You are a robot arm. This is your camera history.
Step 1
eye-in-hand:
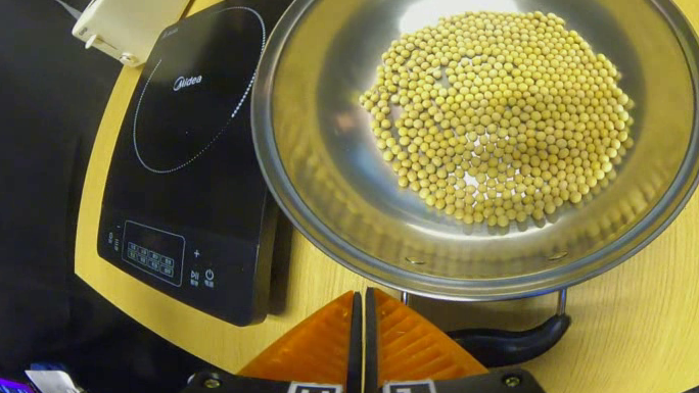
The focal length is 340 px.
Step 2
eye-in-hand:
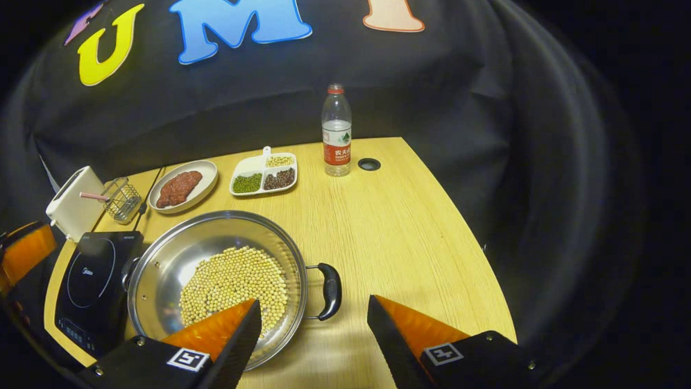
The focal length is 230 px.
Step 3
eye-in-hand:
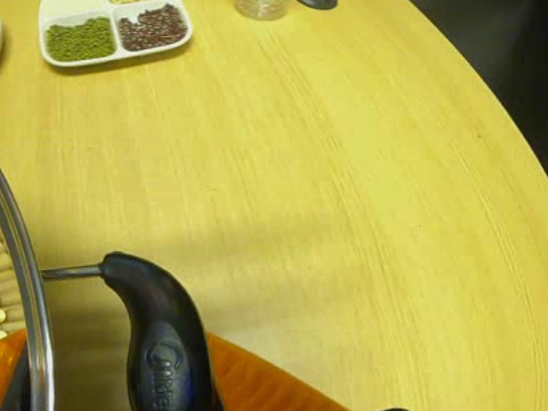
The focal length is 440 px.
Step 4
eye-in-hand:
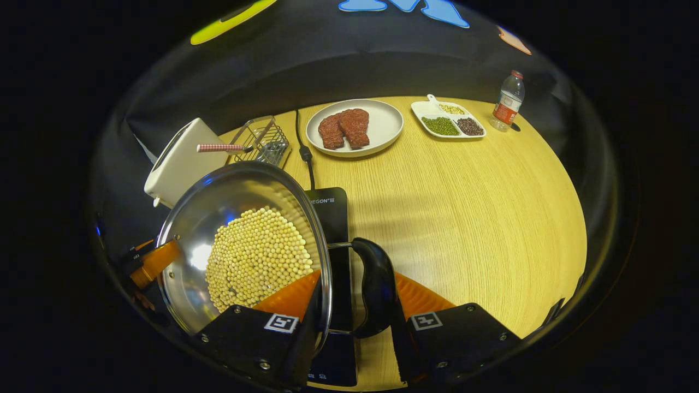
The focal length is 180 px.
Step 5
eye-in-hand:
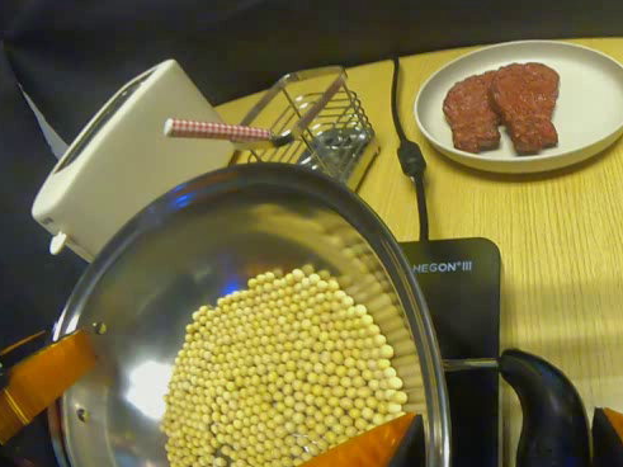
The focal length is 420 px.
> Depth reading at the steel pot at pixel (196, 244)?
258mm
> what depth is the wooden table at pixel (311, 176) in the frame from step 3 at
334mm
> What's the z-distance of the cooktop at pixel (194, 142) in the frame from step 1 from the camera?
244mm
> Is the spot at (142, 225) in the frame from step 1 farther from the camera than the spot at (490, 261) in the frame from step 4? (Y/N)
Y
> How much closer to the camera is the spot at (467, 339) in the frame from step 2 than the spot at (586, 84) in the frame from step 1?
82mm
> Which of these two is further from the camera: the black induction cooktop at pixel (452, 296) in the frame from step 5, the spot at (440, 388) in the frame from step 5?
The black induction cooktop at pixel (452, 296) in the frame from step 5
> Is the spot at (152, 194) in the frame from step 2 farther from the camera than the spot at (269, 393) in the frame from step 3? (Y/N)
Y
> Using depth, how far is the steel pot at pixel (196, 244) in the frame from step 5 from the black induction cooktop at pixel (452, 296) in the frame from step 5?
163mm
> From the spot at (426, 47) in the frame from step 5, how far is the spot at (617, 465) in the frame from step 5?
525mm
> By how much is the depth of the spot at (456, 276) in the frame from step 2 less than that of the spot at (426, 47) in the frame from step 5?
174mm
